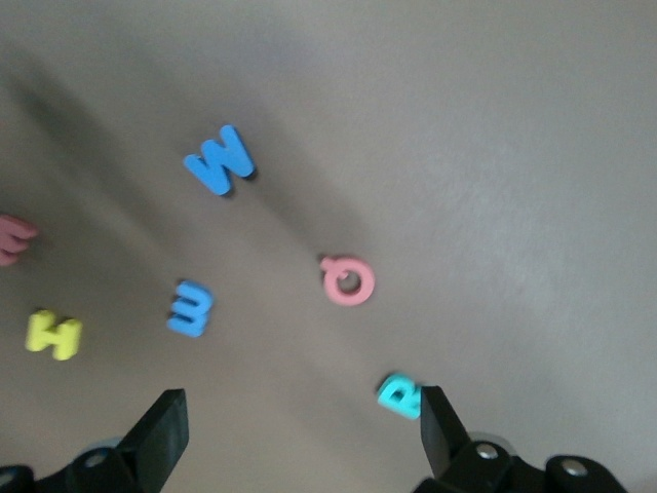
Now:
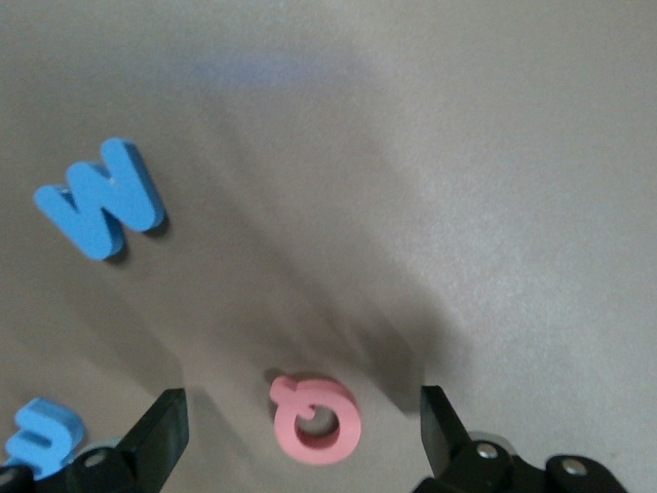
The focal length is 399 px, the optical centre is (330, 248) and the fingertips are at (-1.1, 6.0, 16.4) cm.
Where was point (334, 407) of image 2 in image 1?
[358, 271]
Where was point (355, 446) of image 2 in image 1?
[372, 291]
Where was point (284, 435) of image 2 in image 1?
[329, 289]
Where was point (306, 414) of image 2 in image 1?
[342, 275]
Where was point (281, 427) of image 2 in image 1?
[328, 284]
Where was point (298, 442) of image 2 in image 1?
[338, 291]
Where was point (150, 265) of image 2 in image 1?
[247, 196]
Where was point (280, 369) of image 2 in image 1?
[326, 253]
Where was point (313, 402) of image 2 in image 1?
[346, 268]
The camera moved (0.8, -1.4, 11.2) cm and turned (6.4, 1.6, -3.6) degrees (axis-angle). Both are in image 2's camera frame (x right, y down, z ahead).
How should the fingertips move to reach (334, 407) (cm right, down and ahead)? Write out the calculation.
Same point in image 1: (358, 271)
Lens distortion: small
Corrected for the turn = (358, 271) rotated by (-6.4, -1.6, 3.6) degrees = (344, 317)
Shift in y = 317 − 407 = -90 px
Pixels from centre = 317 − 248 = 69 px
Depth = (focal length × move down − pixels from centre × move ahead) ÷ shift = (399 × (-1.4) − 69 × 11.2) ÷ (-90) = (-558.6 − 772.8) ÷ (-90) = -1331.4 ÷ (-90) = 14.8 cm
Right of the camera = (x − centre x) × depth ÷ focal length = (334 − 330) × 14.8 ÷ 399 = 0.1 cm
Down from the camera = (y − centre y) × depth ÷ focal length = (407 − 248) × 14.8 ÷ 399 = 5.9 cm
Offset = (right, down, depth) − fingertips = (0.1, 5.9, 14.8) − (-1.1, 6.0, 16.4) = (1.2, -0.1, -1.6) cm
Would closing now pinch that exact spot? yes
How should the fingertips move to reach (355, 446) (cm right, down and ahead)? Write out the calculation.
Same point in image 1: (372, 291)
Lens distortion: small
Corrected for the turn = (372, 291) rotated by (-6.4, -1.6, 3.6) degrees = (357, 339)
Shift in y = 339 − 446 = -107 px
Pixels from centre = 339 − 248 = 91 px
Depth = (focal length × move down − pixels from centre × move ahead) ÷ shift = (399 × (-1.4) − 91 × 11.2) ÷ (-107) = (-558.6 − 1019.2) ÷ (-107) = -1577.8 ÷ (-107) = 14.7 cm
Right of the camera = (x − centre x) × depth ÷ focal length = (355 − 330) × 14.7 ÷ 399 = 0.9 cm
Down from the camera = (y − centre y) × depth ÷ focal length = (446 − 248) × 14.7 ÷ 399 = 7.3 cm
Offset = (right, down, depth) − fingertips = (0.9, 7.3, 14.7) − (-1.1, 6.0, 16.4) = (2.0, 1.3, -1.7) cm
Would closing now pinch that exact spot? maybe
